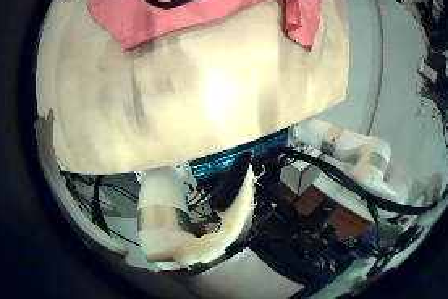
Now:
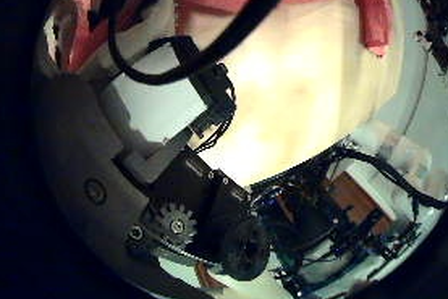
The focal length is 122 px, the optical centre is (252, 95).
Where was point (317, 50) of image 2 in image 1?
[230, 48]
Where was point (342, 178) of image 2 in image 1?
[310, 192]
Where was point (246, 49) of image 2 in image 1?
[180, 43]
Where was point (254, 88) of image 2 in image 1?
[183, 67]
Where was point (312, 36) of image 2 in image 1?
[226, 38]
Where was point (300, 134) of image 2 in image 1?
[223, 113]
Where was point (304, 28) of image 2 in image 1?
[219, 33]
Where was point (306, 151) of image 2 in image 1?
[235, 133]
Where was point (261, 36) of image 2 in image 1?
[189, 36]
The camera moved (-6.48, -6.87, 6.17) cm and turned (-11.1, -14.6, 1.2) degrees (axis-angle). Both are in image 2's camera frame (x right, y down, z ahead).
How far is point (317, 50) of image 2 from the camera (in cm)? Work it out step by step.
Same point in image 1: (230, 48)
Lens distortion: too large to triangulate
Estimated depth ≈ 12.5 cm
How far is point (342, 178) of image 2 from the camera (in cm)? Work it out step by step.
Same point in image 1: (310, 192)
Lens distortion: too large to triangulate
Estimated depth ≈ 103.7 cm
